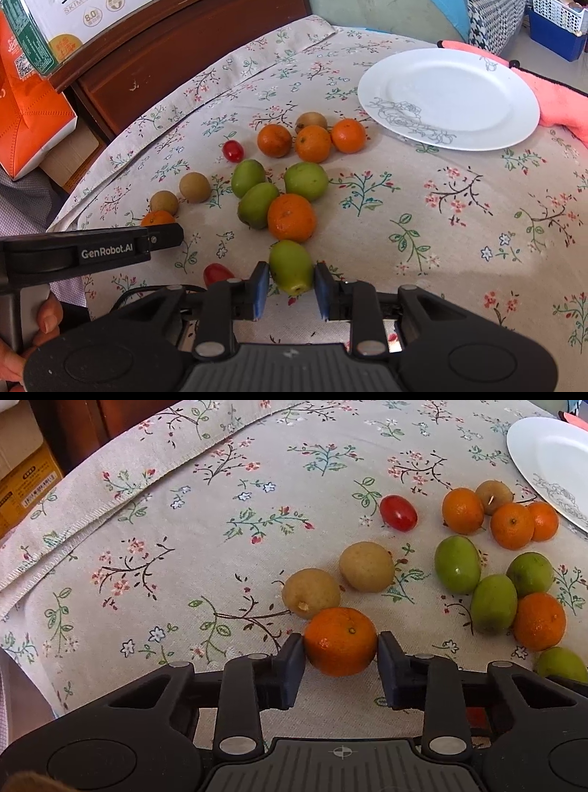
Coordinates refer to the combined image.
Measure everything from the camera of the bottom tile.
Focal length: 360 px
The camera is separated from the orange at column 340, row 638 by 0.142 m.
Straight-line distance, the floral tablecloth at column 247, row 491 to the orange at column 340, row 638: 0.148 m.
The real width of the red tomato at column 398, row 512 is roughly 0.028 m.
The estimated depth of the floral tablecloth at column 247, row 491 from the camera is 0.247 m.
